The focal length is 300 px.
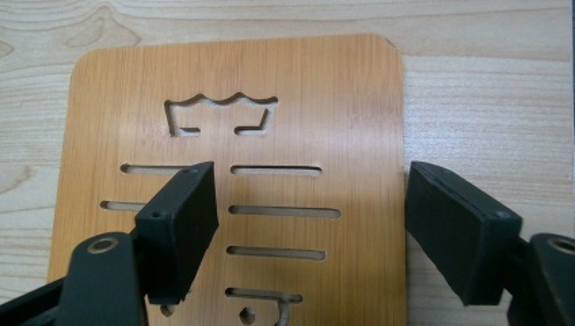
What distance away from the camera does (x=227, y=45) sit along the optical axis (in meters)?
0.124

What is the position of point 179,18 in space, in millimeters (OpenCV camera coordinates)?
(-47, -64, 129)

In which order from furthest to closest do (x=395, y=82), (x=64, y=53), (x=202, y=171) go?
(x=64, y=53) > (x=395, y=82) > (x=202, y=171)

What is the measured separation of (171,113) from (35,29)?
0.084 m

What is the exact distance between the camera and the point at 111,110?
12.9 centimetres

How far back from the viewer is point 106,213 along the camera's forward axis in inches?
4.85

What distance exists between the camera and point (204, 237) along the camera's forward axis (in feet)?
0.273

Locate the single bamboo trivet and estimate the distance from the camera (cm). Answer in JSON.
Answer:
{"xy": [232, 197], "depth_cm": 11.6}

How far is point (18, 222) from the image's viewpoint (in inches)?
5.10

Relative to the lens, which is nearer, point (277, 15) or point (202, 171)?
point (202, 171)

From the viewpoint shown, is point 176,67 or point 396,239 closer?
point 396,239

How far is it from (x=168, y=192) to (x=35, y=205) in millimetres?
98

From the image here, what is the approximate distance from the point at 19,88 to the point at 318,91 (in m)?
0.140

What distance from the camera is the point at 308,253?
0.110 m

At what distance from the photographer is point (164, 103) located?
12.5cm

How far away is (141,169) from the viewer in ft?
0.407

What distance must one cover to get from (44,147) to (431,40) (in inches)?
6.72

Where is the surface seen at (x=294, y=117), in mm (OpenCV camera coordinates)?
(3, -18, 116)
